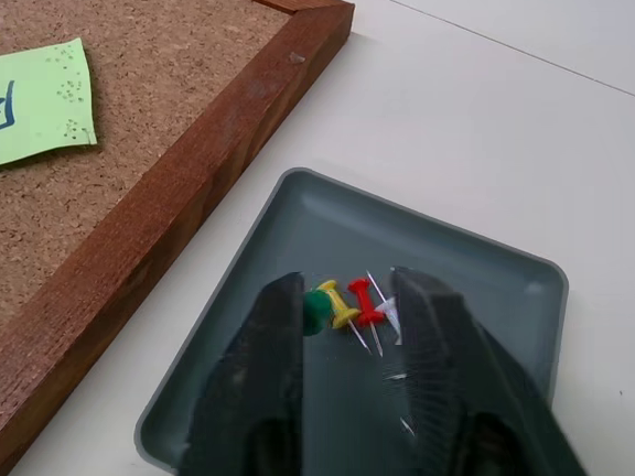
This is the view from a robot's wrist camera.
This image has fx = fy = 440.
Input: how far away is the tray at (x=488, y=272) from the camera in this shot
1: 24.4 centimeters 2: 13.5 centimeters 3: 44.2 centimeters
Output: 2
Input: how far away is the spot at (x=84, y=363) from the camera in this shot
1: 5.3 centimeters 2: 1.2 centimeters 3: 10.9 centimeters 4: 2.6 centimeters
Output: 3
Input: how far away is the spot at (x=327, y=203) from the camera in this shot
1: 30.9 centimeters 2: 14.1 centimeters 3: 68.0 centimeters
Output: 2
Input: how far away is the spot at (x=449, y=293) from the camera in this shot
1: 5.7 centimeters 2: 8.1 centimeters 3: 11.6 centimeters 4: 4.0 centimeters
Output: 2
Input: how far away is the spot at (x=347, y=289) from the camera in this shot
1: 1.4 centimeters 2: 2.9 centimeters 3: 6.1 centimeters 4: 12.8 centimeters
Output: 4
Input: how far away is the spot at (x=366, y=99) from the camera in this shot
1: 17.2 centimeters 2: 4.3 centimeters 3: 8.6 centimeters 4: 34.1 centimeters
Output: 1
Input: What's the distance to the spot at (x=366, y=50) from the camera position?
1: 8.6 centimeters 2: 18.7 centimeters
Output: 2
